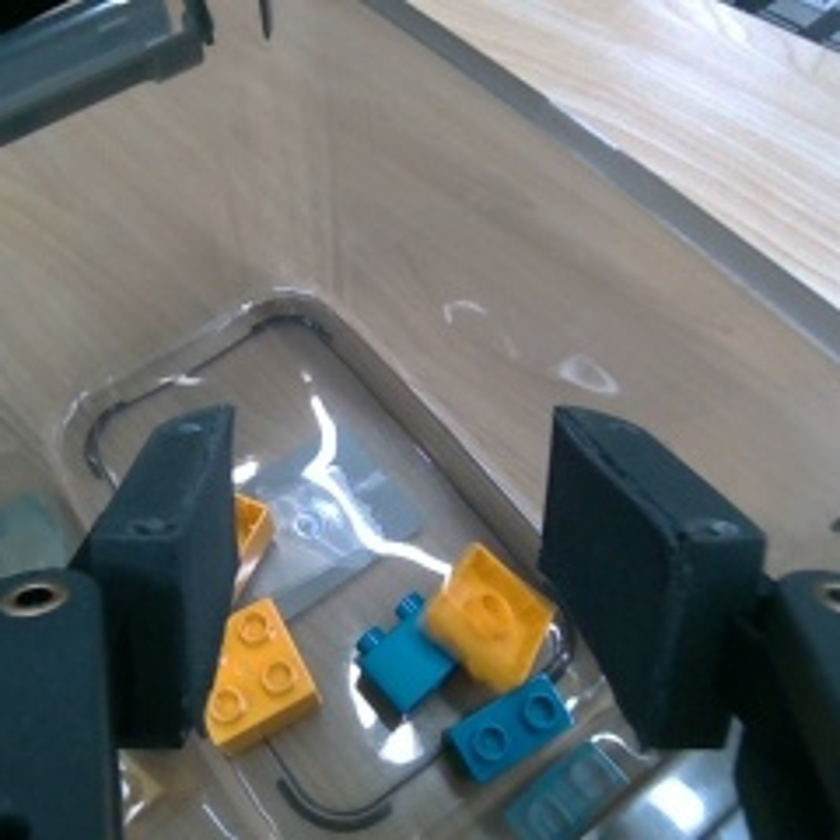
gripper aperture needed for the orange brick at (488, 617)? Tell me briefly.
The orange brick at (488, 617) is approximately 3.1 centimeters in width.
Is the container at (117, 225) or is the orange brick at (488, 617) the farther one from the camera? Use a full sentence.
In terms of distance to the camera, between the container at (117, 225) and the orange brick at (488, 617) the larger belongs to the container.
